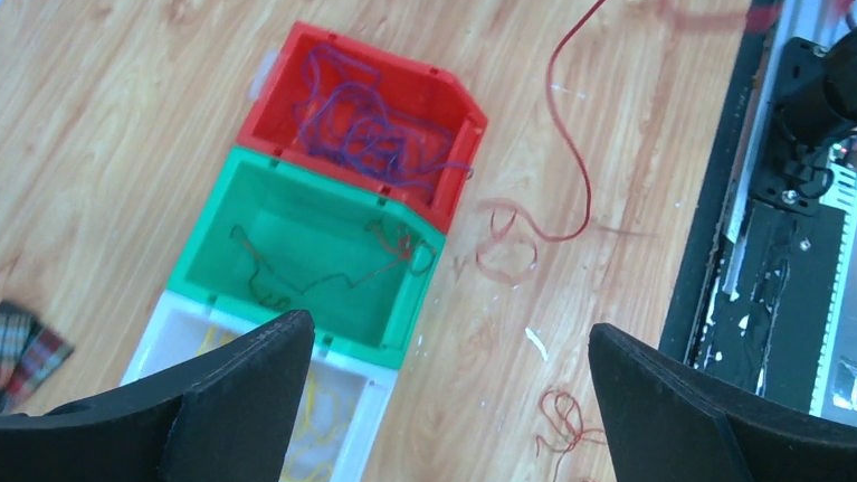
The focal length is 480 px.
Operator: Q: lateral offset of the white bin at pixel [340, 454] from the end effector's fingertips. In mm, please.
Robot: left: 85 mm
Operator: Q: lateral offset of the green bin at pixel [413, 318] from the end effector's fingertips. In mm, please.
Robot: left: 33 mm
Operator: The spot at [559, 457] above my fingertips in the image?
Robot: no
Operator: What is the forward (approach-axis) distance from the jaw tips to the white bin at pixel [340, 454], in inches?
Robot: 1.7 in
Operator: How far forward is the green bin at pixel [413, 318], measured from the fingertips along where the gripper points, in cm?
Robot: 14.4 cm
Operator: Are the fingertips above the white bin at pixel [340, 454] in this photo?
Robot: yes
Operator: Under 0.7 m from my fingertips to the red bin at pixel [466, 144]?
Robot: yes
